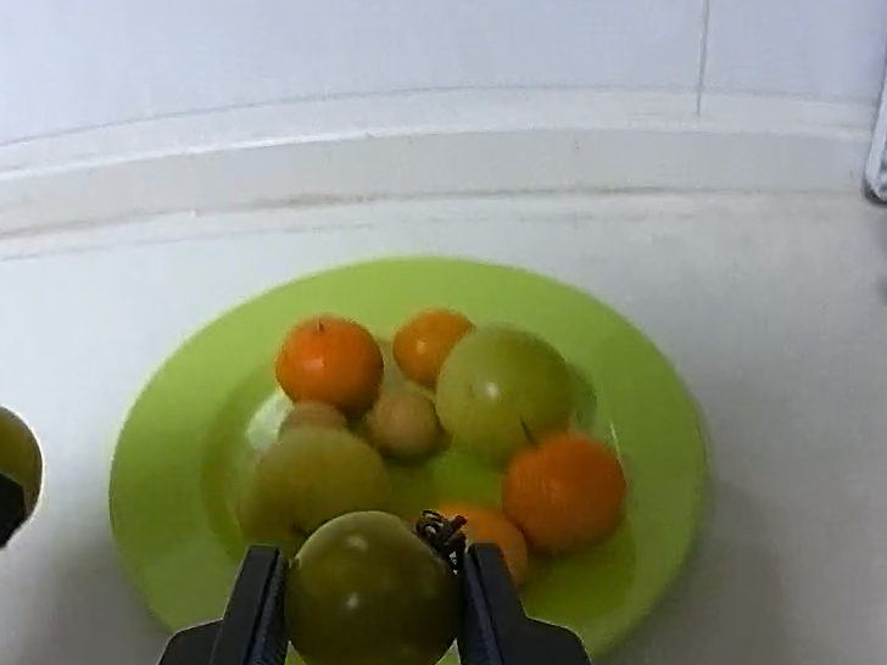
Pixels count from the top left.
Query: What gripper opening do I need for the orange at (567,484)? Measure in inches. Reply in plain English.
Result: The orange at (567,484) has a width of 1.5 inches.
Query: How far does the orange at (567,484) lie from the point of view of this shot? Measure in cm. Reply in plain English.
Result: From the viewpoint of this photo, the orange at (567,484) is 22.5 centimetres away.
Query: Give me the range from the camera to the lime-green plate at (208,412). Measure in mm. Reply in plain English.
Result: In camera coordinates, the lime-green plate at (208,412) has a depth of 302 millimetres.
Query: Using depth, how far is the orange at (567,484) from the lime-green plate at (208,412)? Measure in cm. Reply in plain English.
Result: A straight line from the orange at (567,484) to the lime-green plate at (208,412) would be 15.0 centimetres long.
